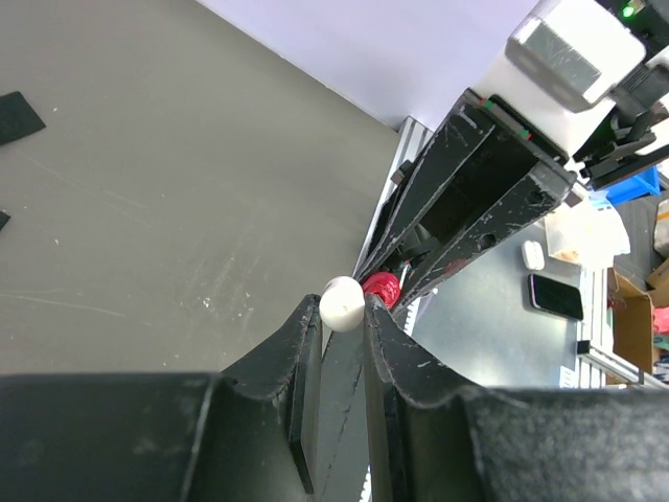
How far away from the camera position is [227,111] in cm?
65.6

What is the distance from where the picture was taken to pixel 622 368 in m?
0.820

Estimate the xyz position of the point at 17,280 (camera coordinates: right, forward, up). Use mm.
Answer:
(-370, 463, -33)

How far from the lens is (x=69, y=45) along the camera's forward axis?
0.578 meters

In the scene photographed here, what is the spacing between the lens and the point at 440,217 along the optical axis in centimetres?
24.5

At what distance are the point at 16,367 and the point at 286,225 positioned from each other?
1.226ft

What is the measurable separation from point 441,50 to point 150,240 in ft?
1.804

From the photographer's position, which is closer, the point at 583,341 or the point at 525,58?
the point at 525,58

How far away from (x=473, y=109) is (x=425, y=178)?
0.129ft

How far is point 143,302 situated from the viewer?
0.515 metres

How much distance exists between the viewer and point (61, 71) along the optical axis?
1.840 feet

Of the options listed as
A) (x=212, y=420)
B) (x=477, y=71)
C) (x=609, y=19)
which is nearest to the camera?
(x=212, y=420)

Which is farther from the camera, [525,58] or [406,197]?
[406,197]

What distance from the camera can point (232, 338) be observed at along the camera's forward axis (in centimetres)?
54.8

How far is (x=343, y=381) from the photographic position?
1.938 ft

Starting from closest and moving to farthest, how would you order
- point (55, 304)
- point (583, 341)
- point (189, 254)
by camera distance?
point (55, 304) < point (189, 254) < point (583, 341)

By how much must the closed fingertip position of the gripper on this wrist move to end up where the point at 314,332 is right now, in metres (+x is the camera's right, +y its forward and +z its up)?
(-0.008, -0.037, -0.003)

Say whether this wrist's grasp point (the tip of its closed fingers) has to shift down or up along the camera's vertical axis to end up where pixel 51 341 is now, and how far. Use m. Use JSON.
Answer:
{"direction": "down", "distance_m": 0.083}

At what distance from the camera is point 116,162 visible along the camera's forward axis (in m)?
0.554

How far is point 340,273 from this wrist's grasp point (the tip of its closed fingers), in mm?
502

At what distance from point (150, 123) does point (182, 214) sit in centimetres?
14.8

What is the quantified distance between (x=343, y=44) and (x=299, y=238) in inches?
14.39

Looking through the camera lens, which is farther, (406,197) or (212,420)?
(406,197)

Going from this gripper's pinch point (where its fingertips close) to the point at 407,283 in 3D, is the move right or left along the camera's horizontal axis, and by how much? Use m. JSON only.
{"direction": "right", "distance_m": 0.037}

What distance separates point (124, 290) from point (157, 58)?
1.220 feet

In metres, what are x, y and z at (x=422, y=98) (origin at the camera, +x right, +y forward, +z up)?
(0.158, 0.775, 0.291)

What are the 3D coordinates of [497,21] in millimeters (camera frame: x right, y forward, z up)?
(239, 614, 350)
